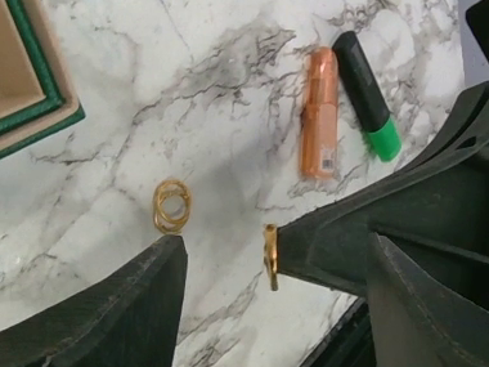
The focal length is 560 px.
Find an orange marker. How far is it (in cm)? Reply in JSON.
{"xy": [321, 102], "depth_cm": 35.7}
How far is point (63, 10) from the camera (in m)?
0.221
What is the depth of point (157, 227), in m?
0.265
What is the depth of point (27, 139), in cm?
15.0
